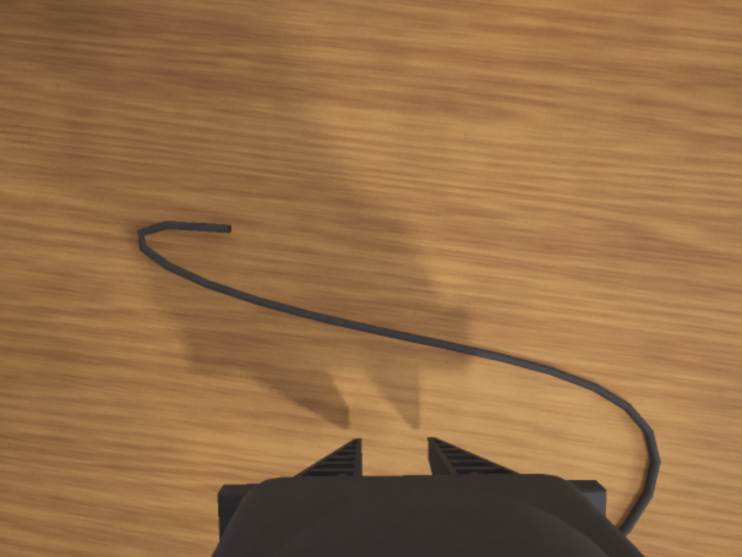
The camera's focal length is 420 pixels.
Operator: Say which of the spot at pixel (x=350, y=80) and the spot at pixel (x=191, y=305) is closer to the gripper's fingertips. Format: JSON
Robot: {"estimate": "spot at pixel (x=191, y=305)"}
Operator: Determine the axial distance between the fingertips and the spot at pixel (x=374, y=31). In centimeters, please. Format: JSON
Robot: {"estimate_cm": 0.7}
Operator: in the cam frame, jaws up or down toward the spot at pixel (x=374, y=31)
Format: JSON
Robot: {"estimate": "up"}
